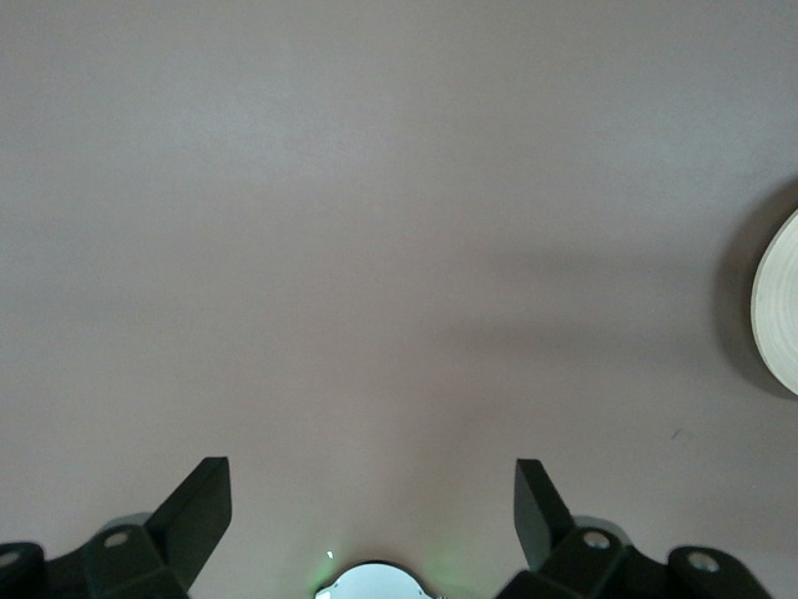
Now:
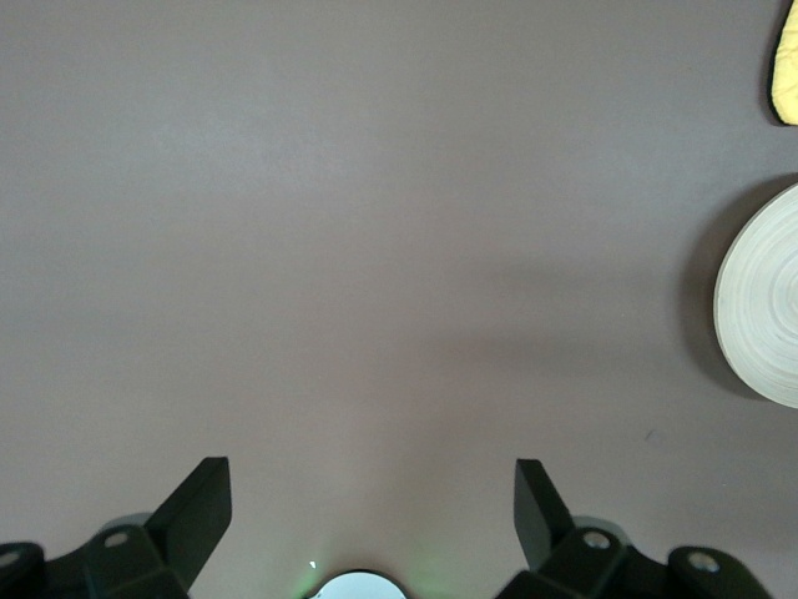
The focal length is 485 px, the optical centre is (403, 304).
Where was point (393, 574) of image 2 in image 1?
[410, 566]
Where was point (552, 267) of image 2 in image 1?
[581, 259]
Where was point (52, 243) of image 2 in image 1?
[71, 230]
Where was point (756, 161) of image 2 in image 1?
out of view
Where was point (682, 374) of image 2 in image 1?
[714, 372]
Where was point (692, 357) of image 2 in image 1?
[725, 354]
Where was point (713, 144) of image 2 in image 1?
[758, 130]
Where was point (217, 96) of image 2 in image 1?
[236, 79]
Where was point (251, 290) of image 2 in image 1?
[270, 279]
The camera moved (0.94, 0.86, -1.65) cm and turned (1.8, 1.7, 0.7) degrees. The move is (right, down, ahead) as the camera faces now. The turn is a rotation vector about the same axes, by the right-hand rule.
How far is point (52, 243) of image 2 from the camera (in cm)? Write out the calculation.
Same point in image 1: (71, 230)
Lens distortion: small
Corrected for the turn = (71, 230) rotated by (-1.8, -1.7, -0.7) degrees = (50, 248)
Shift in y = 248 - 243 = 5 px, too small to triangulate
Estimated depth ≈ 62.0 cm
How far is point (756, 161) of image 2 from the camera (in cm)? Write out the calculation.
Same point in image 1: out of view, so can't triangulate
Estimated depth ≈ 58.9 cm
